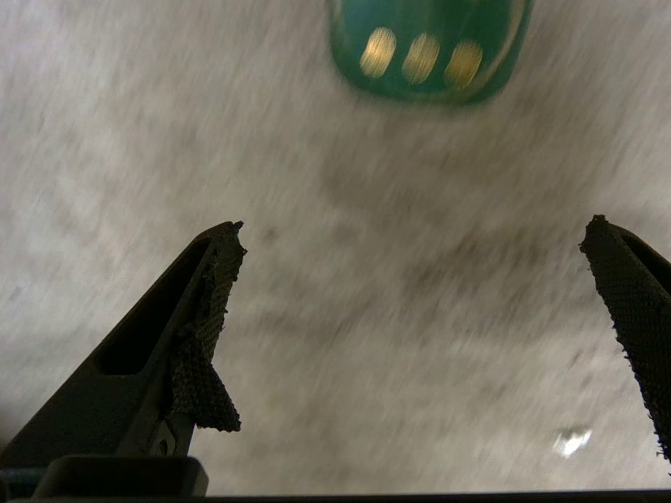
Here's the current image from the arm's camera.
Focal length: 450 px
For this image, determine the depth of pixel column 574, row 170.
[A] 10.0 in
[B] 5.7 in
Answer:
[B] 5.7 in
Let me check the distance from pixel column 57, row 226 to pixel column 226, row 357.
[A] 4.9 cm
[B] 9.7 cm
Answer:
[B] 9.7 cm
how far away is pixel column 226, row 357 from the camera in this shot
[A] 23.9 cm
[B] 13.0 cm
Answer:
[A] 23.9 cm
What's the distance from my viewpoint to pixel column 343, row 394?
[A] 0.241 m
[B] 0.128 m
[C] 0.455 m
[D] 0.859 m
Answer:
[A] 0.241 m
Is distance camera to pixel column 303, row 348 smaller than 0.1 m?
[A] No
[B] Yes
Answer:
[A] No
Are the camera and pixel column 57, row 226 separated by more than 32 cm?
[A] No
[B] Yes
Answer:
[A] No
